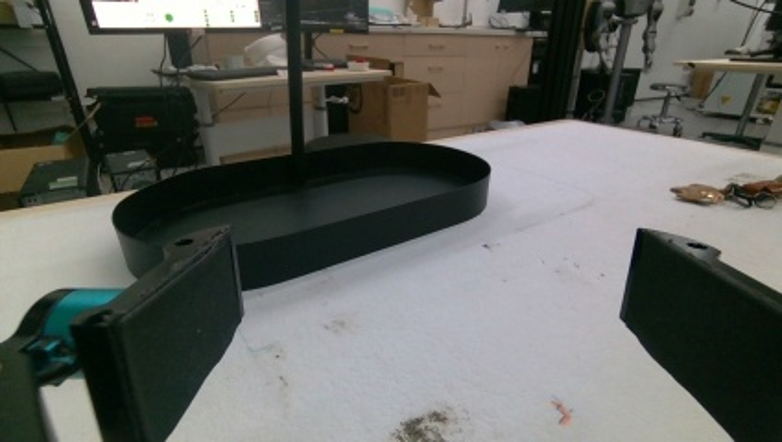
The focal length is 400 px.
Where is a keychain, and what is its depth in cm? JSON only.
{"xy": [729, 192], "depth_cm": 37.1}
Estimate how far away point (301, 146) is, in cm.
36.4
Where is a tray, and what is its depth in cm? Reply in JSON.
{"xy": [305, 212], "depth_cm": 33.0}
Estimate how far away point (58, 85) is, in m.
2.203
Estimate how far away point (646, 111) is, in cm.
392.0
